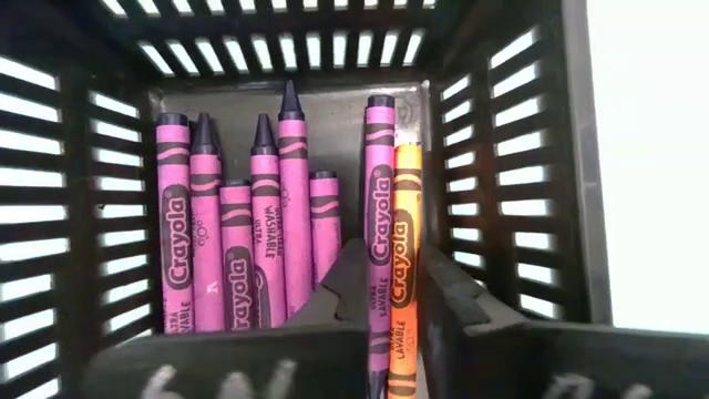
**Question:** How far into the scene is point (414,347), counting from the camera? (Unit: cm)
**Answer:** It's about 9.8 centimeters away.

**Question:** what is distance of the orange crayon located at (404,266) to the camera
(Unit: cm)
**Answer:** 9.9 centimeters, roughly.

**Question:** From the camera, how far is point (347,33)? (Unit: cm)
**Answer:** Roughly 12.2 centimeters.

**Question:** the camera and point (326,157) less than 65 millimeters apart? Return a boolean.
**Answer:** false

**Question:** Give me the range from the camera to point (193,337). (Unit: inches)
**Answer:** Approximately 1.4 inches.

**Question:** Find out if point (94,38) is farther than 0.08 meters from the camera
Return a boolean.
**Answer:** true

